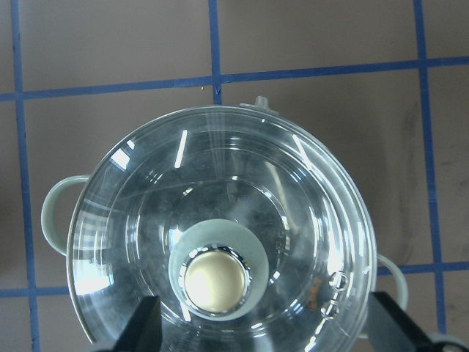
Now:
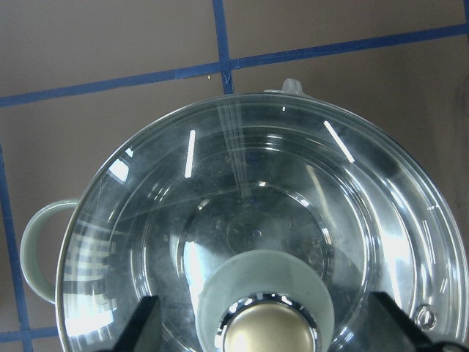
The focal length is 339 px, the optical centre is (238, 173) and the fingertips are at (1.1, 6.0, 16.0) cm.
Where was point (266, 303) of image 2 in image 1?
[218, 251]
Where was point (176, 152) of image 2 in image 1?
[167, 145]
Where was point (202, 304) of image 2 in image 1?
[174, 255]
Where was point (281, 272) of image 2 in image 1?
[233, 234]
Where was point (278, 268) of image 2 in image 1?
[230, 232]
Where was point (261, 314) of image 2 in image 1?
[213, 258]
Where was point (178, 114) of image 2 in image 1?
[170, 116]
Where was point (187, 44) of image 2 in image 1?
[186, 59]
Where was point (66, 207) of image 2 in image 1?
[79, 181]
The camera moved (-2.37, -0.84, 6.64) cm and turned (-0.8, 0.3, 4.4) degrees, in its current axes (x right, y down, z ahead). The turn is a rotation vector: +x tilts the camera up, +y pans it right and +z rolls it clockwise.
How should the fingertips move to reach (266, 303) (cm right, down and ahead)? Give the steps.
In image 1: (218, 251)
Lens distortion: small
Corrected for the turn = (218, 251) rotated by (0.8, -0.3, -4.4) degrees = (222, 247)
Disparity in y = 247 - 303 = -56 px
Pixels from centre = 247 - 173 = 74 px
Depth = (focal length * move down - pixels from centre * move ahead) / disparity = (339 * (-0.84) - 74 * 6.64) / (-56) = (-284.76 - 491.36) / (-56) = -776.12 / (-56) = 13.9 cm
Right of the camera = (x - centre x) * depth / focal length = (266 - 238) * 13.9 / 339 = 1.1 cm
Down from the camera = (y - centre y) * depth / focal length = (303 - 173) * 13.9 / 339 = 5.3 cm
Offset = (right, down, depth) - fingertips = (1.1, 5.3, 13.9) - (1.1, 6.0, 16.0) = (0.0, -0.7, -2.1) cm
Is that point where the fingertips would close? yes
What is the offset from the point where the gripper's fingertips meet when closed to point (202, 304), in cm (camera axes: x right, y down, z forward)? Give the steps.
In image 1: (174, 255)
Lens distortion: small
Corrected for the turn = (174, 255) rotated by (0.8, -0.3, -4.4) degrees = (179, 255)
Disparity in y = 255 - 304 = -49 px
Pixels from centre = 255 - 173 = 82 px
Depth = (focal length * move down - pixels from centre * move ahead) / disparity = (339 * (-0.84) - 82 * 6.64) / (-49) = (-284.76 - 544.48) / (-49) = -829.24 / (-49) = 16.9 cm
Right of the camera = (x - centre x) * depth / focal length = (202 - 238) * 16.9 / 339 = -1.8 cm
Down from the camera = (y - centre y) * depth / focal length = (304 - 173) * 16.9 / 339 = 6.5 cm
Offset = (right, down, depth) - fingertips = (-1.8, 6.5, 16.9) - (1.1, 6.0, 16.0) = (-2.9, 0.5, 0.9) cm
Is that point where the fingertips would close? maybe
